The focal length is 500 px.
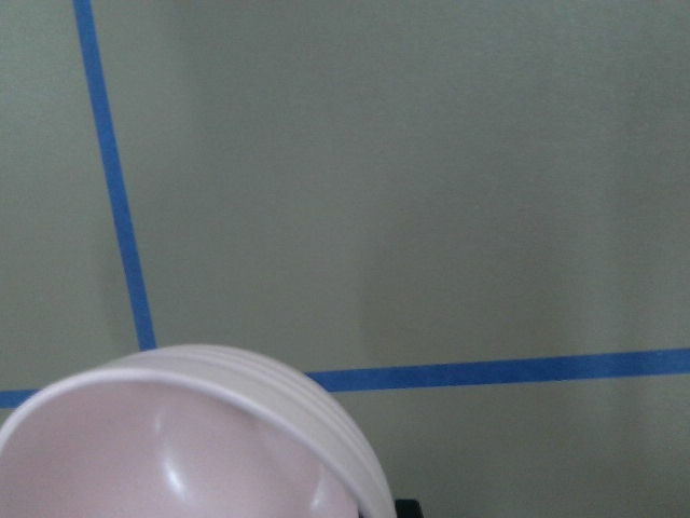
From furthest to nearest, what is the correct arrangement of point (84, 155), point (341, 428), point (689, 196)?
point (84, 155), point (689, 196), point (341, 428)

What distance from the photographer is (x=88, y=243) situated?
25.5 cm

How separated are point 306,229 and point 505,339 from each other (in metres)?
0.10

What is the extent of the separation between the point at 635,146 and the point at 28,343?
0.31m

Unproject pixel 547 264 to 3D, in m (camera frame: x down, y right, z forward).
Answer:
(0.003, 0.082, 0.201)

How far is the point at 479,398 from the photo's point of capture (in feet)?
0.70

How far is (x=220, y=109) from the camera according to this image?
22.8cm

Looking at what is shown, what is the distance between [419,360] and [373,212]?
0.223 ft

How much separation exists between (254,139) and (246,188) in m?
0.02

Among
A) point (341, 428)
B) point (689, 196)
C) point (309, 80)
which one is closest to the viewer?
point (341, 428)

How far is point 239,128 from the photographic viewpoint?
22.7 centimetres

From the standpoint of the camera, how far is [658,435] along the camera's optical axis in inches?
7.79

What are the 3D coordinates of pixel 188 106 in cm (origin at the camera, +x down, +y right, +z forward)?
(-7.0, -7.3, 23.2)

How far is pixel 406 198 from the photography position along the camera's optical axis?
0.695ft

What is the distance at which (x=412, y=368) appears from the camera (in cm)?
21.9

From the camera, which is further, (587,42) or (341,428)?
(587,42)

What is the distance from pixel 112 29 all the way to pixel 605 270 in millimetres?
246

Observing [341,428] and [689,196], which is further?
[689,196]

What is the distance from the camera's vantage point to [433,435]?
8.63 inches

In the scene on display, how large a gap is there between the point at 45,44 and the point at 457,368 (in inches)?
10.04

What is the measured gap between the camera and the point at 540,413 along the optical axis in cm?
20.8

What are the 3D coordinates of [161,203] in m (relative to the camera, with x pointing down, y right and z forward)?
(-0.026, -0.089, 0.240)
